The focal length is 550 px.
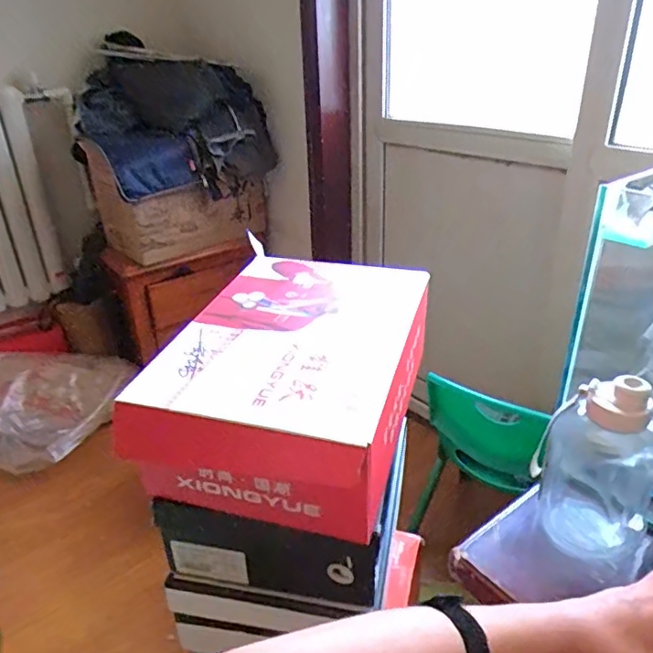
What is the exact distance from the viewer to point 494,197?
126.7 centimetres

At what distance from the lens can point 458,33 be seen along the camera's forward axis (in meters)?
1.528

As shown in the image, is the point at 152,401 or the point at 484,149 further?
the point at 484,149

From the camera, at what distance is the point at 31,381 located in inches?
63.25

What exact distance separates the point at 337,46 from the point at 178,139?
50.5cm

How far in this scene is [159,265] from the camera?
1.656m

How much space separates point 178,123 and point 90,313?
2.381 feet

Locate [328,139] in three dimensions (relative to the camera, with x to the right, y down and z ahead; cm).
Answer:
(0.7, -54.7, 161.7)

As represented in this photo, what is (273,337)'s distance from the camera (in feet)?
1.843

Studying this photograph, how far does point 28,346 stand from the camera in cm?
192.1

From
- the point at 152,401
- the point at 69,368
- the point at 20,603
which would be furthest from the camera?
the point at 69,368

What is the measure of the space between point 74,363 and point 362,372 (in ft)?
4.661

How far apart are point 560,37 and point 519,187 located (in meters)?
0.666

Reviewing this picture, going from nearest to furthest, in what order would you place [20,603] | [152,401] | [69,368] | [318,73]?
[152,401] → [20,603] → [318,73] → [69,368]

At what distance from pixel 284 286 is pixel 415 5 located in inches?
45.04

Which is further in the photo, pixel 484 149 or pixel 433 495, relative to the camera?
pixel 484 149

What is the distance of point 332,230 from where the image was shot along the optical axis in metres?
1.775

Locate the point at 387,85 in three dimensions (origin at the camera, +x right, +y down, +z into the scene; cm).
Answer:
(16.6, -65.8, 151.0)

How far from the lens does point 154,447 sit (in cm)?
49.1

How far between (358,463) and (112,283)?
62.58 inches

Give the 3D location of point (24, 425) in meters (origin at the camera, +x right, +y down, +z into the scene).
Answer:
(-0.874, 0.287, 1.599)

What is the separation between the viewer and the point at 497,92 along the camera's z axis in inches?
63.82

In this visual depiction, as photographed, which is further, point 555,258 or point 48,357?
point 48,357
